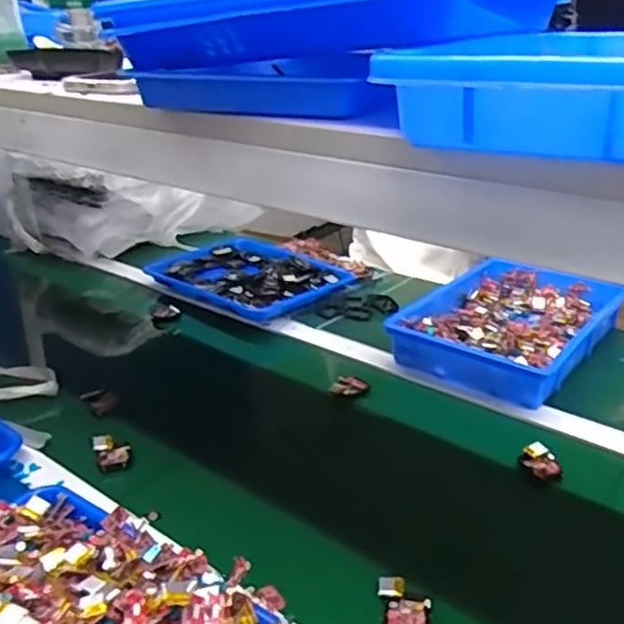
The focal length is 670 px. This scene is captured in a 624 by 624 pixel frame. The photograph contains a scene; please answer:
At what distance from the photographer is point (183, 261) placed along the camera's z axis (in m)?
1.216

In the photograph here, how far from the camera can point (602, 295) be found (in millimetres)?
1053

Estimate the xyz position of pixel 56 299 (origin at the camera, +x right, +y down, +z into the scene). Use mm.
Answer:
(-501, -27, 1342)

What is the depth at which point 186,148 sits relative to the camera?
0.438 metres

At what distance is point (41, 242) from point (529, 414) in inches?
39.64

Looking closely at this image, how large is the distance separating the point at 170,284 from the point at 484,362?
1.924 ft

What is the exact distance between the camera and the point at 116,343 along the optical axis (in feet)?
4.677

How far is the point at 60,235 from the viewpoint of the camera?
1289 millimetres

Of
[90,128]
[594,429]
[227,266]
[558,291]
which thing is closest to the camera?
[90,128]

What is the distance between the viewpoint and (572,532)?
710mm

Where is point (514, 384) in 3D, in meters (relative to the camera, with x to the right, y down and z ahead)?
(0.259, 0.092, 0.850)

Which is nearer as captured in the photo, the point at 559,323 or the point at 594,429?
the point at 594,429

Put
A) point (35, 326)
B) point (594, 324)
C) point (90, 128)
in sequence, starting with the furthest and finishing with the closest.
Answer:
point (35, 326)
point (594, 324)
point (90, 128)

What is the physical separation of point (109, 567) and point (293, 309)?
1.897ft

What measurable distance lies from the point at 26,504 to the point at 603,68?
620 mm

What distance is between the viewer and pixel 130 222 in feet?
4.299

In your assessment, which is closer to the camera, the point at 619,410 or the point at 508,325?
the point at 619,410

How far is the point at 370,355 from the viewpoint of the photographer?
98.4 cm

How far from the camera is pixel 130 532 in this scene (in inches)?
22.75

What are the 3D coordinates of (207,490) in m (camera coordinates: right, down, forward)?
(-0.120, 0.207, 0.794)

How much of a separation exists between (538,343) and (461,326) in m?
0.116

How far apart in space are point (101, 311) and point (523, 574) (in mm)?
971

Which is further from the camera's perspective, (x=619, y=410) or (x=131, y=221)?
(x=131, y=221)
